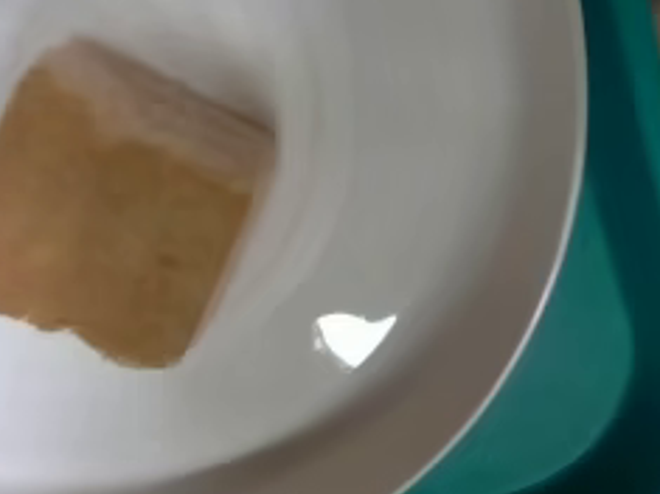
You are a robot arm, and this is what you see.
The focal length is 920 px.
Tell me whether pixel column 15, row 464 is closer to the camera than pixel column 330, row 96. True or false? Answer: false
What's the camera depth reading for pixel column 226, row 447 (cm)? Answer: 18.6 centimetres
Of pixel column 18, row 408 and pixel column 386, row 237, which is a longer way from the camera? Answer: pixel column 18, row 408
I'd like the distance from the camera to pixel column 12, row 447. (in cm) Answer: 19.1 centimetres
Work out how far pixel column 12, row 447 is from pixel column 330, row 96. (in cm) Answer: 9.3 centimetres
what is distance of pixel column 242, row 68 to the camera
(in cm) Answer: 15.4 centimetres
